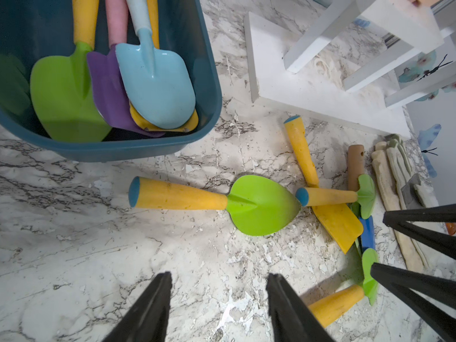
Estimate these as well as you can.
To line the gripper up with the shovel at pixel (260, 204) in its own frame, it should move 5.5 cm right and 5.9 cm down.
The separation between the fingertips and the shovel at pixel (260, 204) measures 16.6 cm.
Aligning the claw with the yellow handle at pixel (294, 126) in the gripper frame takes 11.1 cm right and 2.1 cm up.
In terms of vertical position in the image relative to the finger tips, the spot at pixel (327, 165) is further up.
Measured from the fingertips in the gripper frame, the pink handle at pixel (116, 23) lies 10.8 cm left, 13.0 cm up and 18.6 cm forward.
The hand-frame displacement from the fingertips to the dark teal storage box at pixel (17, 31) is 17.3 cm left, 11.6 cm up and 13.7 cm forward.
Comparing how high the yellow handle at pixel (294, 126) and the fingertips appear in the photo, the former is higher.
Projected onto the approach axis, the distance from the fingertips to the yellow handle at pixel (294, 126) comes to 21.5 cm.
